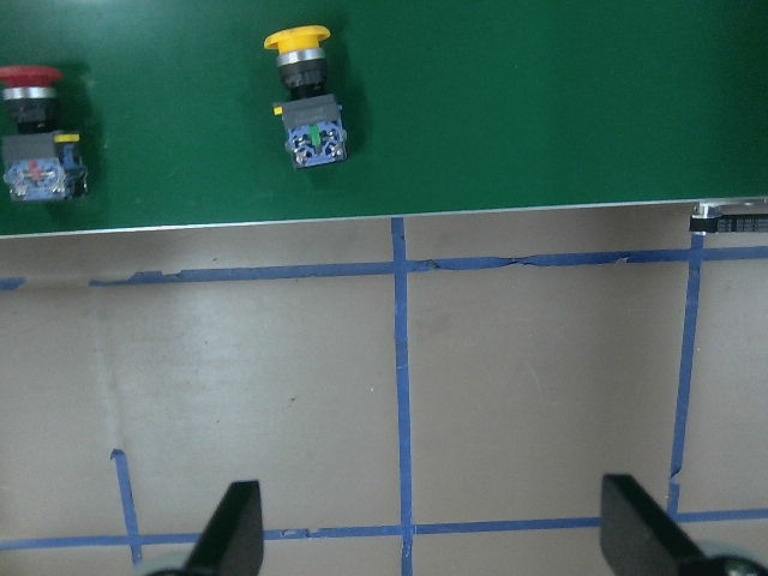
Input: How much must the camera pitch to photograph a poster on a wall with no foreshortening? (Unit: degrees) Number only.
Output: 77
